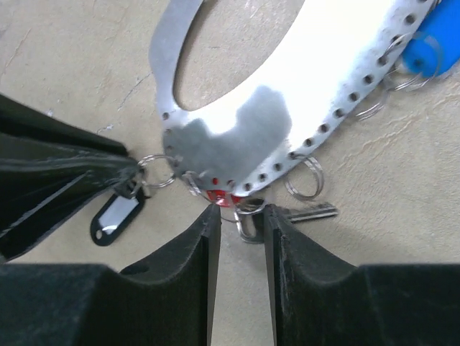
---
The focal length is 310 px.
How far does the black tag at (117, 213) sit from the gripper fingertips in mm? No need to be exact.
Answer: 90
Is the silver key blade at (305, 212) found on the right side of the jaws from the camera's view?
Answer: yep
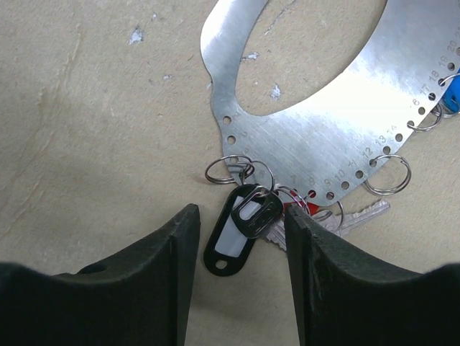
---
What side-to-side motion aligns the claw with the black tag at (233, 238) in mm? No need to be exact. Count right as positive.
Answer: -4
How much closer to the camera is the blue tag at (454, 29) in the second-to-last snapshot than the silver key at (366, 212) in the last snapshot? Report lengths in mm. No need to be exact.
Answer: 45
